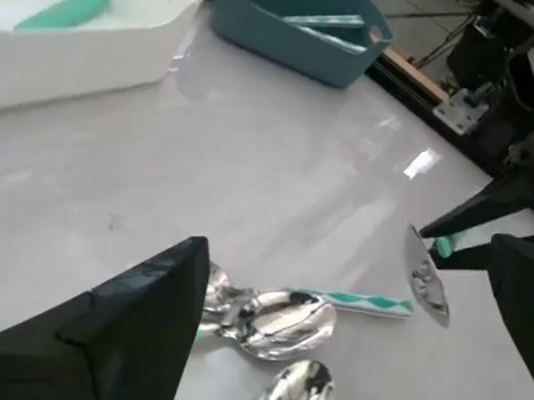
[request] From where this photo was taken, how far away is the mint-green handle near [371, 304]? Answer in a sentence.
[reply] As far as I can tell, the mint-green handle near [371, 304] is 281 millimetres from the camera.
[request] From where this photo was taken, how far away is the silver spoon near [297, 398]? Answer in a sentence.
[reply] As far as I can tell, the silver spoon near [297, 398] is 202 millimetres from the camera.
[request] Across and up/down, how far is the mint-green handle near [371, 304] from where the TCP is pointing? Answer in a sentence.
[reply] For the TCP to aim directly at the mint-green handle near [371, 304], the required in-plane correction is 34 millimetres right and 115 millimetres down.
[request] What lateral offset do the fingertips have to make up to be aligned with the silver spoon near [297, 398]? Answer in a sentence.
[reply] The horizontal offset in the image from the tool tip to the silver spoon near [297, 398] is 13 millimetres left.
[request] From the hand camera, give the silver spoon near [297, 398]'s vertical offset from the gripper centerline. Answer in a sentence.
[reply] In the gripper frame, the vertical correction needed to align with the silver spoon near [297, 398] is 109 millimetres down.
